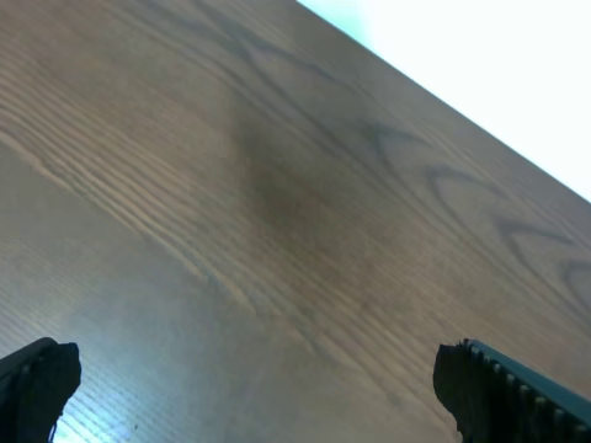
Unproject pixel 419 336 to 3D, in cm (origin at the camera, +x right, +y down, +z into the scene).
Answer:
(13.2, 12.4, 44.4)

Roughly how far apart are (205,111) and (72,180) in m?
0.159

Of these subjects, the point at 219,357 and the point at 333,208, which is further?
the point at 333,208

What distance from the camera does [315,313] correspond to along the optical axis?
0.420 metres

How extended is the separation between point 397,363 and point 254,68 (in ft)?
1.203

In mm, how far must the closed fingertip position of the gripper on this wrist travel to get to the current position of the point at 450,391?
48

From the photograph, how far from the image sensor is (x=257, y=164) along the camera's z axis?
0.442 metres

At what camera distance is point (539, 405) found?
7.1cm

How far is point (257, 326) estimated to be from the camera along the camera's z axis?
401mm

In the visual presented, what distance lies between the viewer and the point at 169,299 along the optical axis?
0.385 m

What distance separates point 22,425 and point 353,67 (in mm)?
504

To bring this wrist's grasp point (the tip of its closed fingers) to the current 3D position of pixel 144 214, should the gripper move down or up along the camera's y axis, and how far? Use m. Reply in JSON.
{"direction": "up", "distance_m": 0.041}

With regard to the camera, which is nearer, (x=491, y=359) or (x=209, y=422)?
(x=491, y=359)

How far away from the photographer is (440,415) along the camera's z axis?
0.430m

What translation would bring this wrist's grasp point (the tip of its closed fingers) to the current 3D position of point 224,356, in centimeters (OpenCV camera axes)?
(-6.0, 9.8, 29.2)

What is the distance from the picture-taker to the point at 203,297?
1.293 feet

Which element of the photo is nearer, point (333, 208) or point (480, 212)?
point (333, 208)

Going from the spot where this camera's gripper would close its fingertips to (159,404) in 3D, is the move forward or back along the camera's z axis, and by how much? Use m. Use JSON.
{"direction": "forward", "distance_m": 0.267}

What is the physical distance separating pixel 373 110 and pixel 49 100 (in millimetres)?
366

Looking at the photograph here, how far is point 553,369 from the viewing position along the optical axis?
47.7 cm

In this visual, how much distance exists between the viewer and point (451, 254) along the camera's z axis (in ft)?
1.568

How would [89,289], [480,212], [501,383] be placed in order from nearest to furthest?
[501,383] → [89,289] → [480,212]

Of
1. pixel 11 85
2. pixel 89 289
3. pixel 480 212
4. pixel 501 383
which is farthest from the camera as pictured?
pixel 480 212

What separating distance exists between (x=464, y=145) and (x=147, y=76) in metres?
0.391

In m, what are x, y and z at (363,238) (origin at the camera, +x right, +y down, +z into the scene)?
(0.075, 0.018, 0.454)

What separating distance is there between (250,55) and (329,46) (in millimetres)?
102

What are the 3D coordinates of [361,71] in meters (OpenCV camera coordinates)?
(0.081, -0.186, 0.505)
